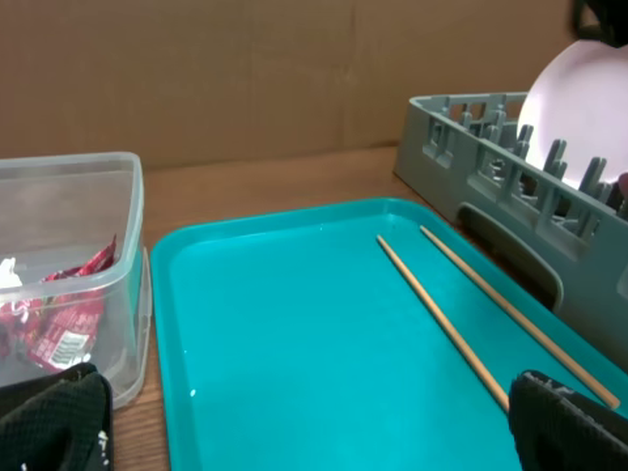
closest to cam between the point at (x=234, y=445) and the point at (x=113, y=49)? The point at (x=234, y=445).
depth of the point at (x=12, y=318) Approximately 21.7 centimeters.
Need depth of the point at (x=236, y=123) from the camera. Approximately 59.2 centimeters.
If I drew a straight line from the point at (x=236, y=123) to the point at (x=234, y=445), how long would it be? Approximately 44.3 centimeters.
